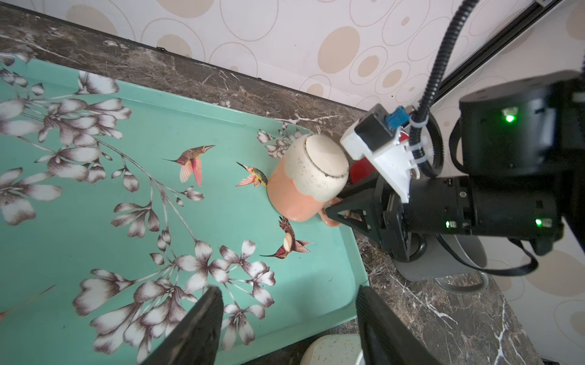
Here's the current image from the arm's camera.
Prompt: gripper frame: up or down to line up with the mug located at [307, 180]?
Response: down

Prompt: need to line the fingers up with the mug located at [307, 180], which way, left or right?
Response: right

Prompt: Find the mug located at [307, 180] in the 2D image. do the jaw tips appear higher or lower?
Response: lower

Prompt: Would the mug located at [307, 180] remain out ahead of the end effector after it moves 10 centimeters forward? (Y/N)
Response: Y

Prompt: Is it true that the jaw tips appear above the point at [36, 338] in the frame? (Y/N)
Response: Y

